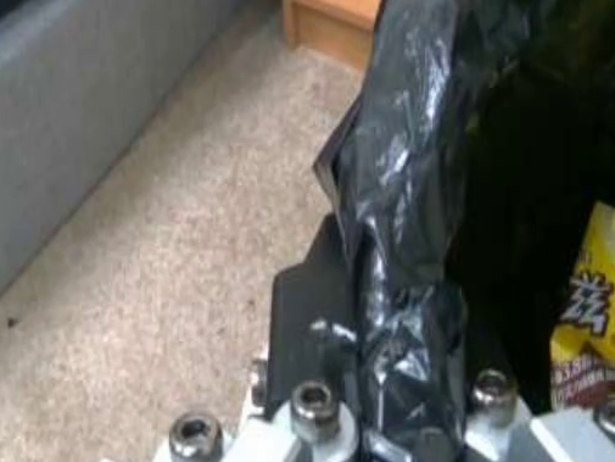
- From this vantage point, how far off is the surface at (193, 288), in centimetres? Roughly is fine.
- approx. 58 centimetres
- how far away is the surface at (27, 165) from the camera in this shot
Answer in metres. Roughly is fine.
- approx. 0.56 metres
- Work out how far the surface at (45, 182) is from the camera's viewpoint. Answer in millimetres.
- approx. 583 millimetres
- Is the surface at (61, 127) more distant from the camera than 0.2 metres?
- yes
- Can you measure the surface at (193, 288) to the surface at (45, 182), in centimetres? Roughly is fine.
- approx. 17 centimetres
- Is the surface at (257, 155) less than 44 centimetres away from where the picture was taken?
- no
